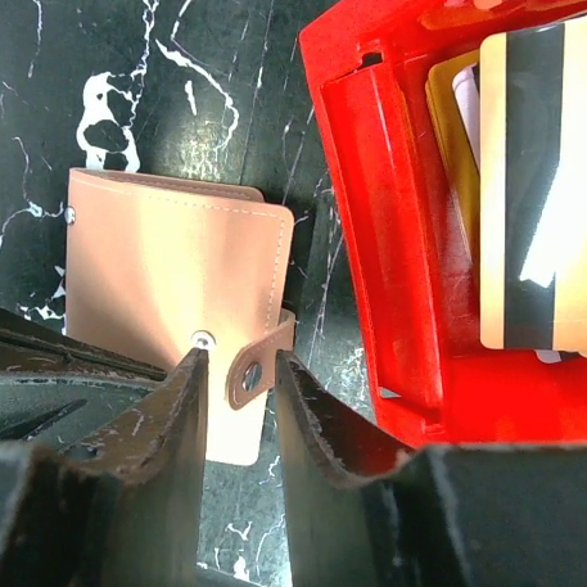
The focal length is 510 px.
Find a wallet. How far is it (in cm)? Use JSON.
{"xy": [176, 262], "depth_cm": 17.1}
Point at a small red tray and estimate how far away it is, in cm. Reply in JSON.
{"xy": [370, 50], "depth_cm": 11.2}
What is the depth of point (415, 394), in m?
0.140
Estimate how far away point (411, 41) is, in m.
0.141
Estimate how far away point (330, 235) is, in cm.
17.3
